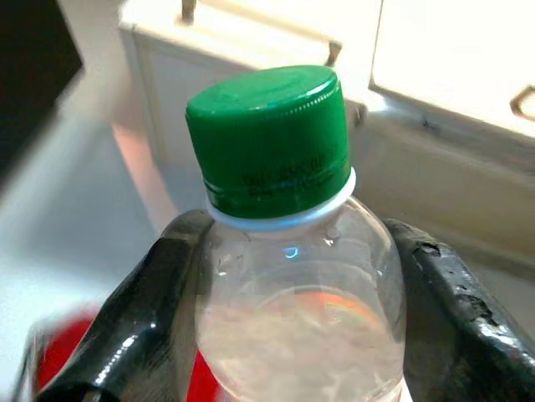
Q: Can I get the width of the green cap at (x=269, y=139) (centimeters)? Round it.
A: 3
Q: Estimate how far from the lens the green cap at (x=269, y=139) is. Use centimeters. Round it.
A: 6
